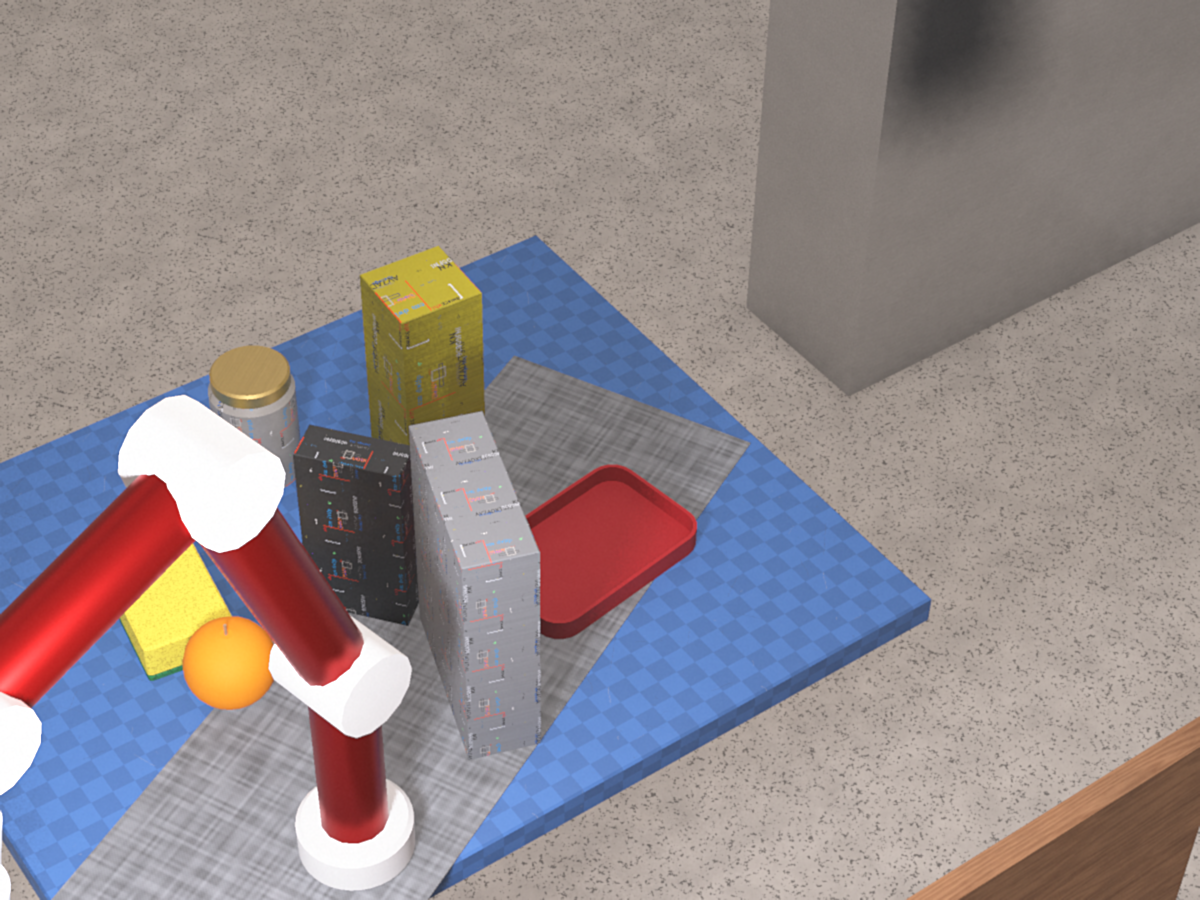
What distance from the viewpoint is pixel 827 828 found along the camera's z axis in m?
2.668

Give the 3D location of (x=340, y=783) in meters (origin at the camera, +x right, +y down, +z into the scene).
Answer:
(-0.181, 0.233, 1.615)

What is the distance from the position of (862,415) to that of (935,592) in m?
0.336

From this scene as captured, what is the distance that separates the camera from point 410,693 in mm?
1811

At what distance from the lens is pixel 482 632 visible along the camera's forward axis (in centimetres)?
166.8

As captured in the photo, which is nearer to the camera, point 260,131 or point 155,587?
point 155,587

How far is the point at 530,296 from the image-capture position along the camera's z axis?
7.097ft

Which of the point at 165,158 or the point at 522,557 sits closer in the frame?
the point at 522,557

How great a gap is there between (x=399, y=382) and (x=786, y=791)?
101.7 cm

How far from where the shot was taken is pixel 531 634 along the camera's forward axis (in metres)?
1.686

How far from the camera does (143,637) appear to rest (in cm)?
179.9

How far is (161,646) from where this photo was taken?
179.6 centimetres

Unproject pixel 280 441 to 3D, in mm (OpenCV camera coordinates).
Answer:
(-267, -7, 1930)

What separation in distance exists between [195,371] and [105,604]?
6.388ft

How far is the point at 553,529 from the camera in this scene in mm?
1939

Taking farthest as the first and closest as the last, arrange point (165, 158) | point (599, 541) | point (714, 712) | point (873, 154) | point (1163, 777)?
point (165, 158)
point (873, 154)
point (599, 541)
point (714, 712)
point (1163, 777)

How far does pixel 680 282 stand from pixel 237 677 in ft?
5.643
